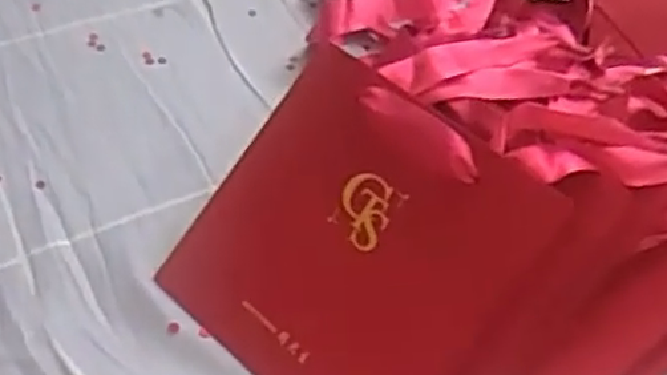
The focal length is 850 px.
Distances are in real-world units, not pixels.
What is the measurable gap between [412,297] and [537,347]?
0.06 metres

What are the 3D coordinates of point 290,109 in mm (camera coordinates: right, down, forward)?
(-20, -35, 394)

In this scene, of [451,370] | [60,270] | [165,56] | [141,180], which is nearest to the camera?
[451,370]

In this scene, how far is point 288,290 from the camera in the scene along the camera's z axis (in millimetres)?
371

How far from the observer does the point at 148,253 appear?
0.41 metres

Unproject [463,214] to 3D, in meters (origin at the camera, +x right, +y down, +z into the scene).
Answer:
(0.053, 0.011, 0.347)

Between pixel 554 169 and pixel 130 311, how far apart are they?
0.20m

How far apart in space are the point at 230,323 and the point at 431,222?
0.10 metres

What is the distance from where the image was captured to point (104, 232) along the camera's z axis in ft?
1.39

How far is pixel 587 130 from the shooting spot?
0.37 meters

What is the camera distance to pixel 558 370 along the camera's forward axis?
361 mm

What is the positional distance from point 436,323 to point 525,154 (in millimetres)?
79

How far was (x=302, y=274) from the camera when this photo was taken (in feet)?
1.22

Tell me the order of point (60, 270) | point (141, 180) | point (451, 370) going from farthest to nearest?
point (141, 180) → point (60, 270) → point (451, 370)

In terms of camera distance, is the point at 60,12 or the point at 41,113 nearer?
the point at 41,113

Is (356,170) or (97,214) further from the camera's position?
(97,214)

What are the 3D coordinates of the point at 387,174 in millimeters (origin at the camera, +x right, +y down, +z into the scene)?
(23, -5, 358)

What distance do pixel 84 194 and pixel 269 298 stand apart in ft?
0.42

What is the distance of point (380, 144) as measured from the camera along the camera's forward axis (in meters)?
0.36

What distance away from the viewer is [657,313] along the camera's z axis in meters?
0.37

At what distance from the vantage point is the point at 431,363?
351mm

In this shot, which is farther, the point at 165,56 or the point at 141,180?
the point at 165,56

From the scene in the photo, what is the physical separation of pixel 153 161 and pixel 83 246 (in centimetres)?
6.4
